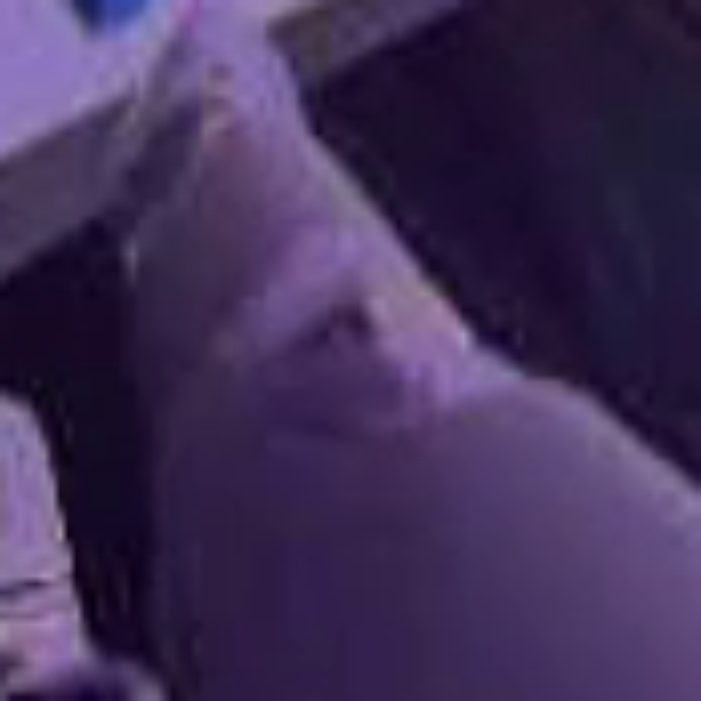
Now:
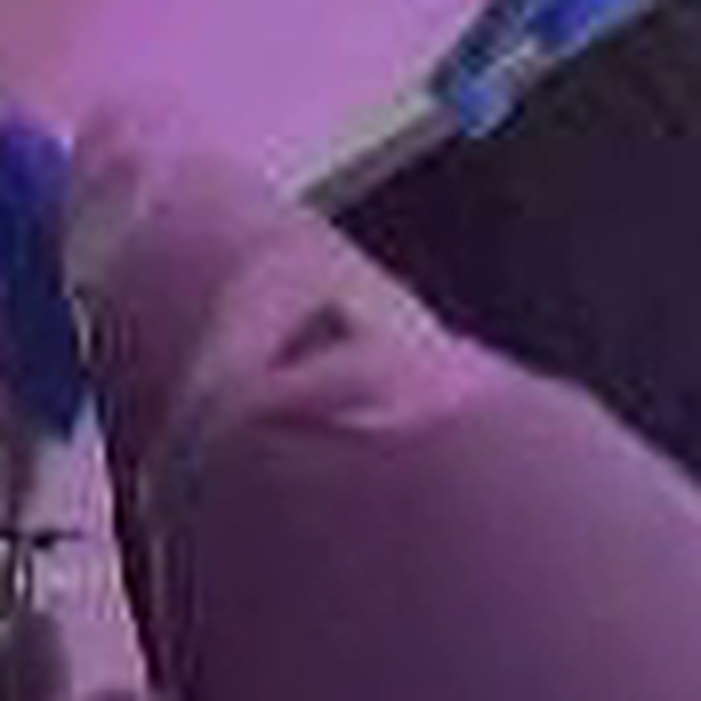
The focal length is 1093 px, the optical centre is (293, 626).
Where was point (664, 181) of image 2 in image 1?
[685, 79]
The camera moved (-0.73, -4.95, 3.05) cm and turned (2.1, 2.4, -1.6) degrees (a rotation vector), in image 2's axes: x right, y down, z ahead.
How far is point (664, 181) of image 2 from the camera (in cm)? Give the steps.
Match in image 1: (685, 79)
Lens distortion: too large to triangulate
Estimated depth ≈ 124.5 cm
